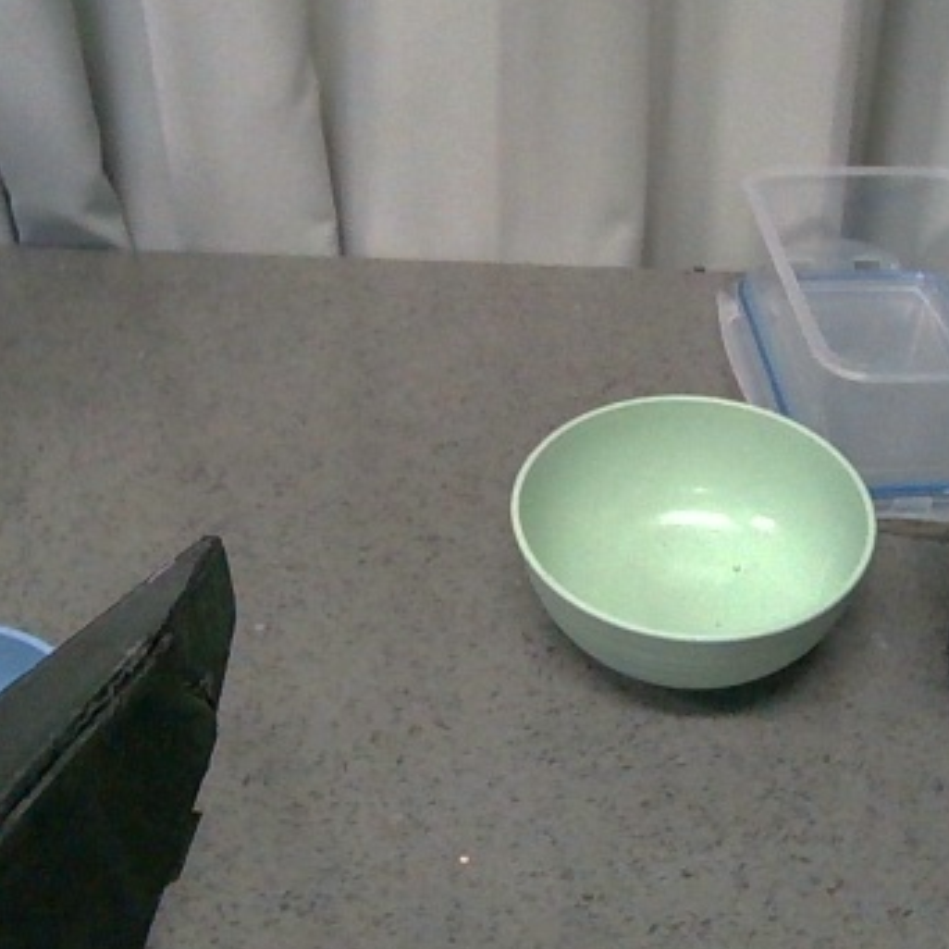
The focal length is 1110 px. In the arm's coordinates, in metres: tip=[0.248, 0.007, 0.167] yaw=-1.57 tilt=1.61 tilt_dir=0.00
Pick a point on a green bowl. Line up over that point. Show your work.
Green bowl: pixel (695, 531)
Spot straight below the gripper: below the picture
Error right in the picture ≈ 0.038 m
Error up in the picture ≈ 0.299 m
Picture right, in the arm's axes = (cos(yaw), sin(yaw)) = (cos(-1.57), sin(-1.57)) = (0.001, -1.000)
Picture up, in the arm's axes = (-sin(yaw), cos(yaw)) = (1.000, 0.001)
Move = error right × picture right + error up × picture up = 0.038 × (0.001, -1.000) + 0.299 × (1.000, 0.001) = (0.299, -0.038) m
Goal = tip + move = (0.248, 0.007) + (0.299, -0.038) = (0.547, -0.031) m
Distance to move = √(0.299² + (-0.038)²) = 0.301 m
Lined up to begin with (within 0.02 m)? 0.301 ≥ 0.02, so no
